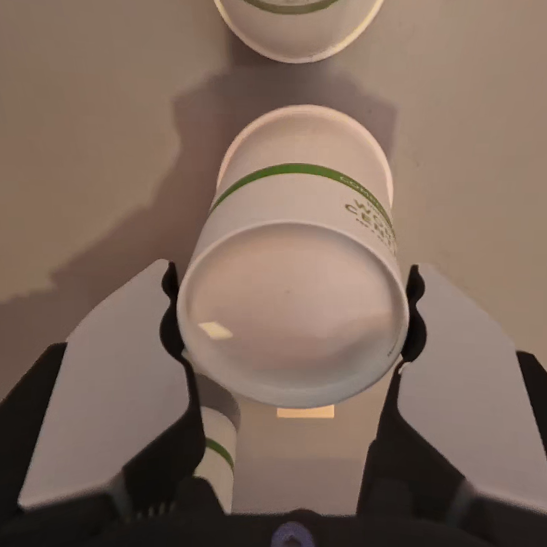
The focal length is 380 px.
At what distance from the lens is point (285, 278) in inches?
3.77

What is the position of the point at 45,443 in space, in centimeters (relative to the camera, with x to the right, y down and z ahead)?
(-3.9, 3.0, 6.7)

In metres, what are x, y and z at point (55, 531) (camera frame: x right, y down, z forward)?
(-0.031, 0.037, 0.054)

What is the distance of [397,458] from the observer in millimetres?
69

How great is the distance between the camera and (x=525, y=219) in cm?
21.8

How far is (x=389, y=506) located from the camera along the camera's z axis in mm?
54

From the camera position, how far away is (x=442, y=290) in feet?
0.348

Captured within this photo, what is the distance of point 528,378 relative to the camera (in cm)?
7.6

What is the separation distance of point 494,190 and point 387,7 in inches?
4.46

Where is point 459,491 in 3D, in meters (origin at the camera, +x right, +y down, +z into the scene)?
(0.031, 0.036, 0.058)

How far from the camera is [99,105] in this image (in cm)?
21.7

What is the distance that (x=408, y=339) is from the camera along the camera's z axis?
0.103 m

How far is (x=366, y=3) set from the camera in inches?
6.30

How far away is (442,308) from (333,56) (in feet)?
0.507
